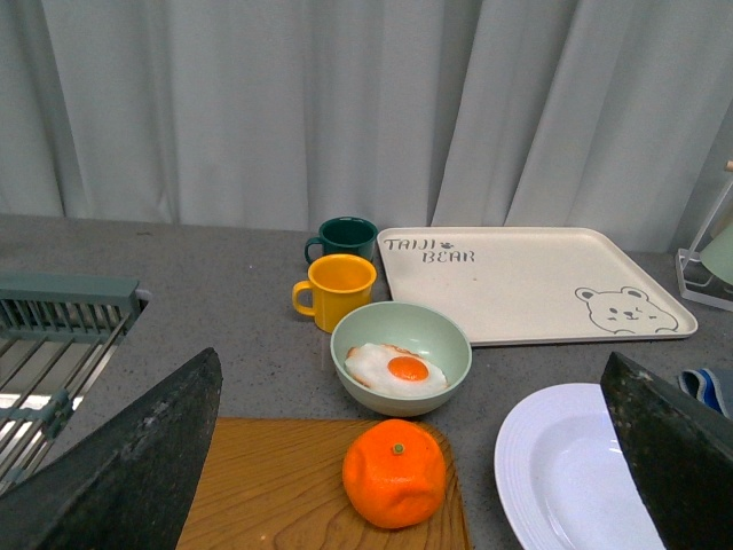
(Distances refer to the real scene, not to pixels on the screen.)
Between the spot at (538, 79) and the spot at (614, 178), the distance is 0.194 meters.
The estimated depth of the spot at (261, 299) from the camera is 0.581 meters.
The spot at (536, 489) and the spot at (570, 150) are 0.490 meters apart.
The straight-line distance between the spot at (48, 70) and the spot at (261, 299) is 0.440 meters.
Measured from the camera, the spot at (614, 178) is 0.684 meters away.
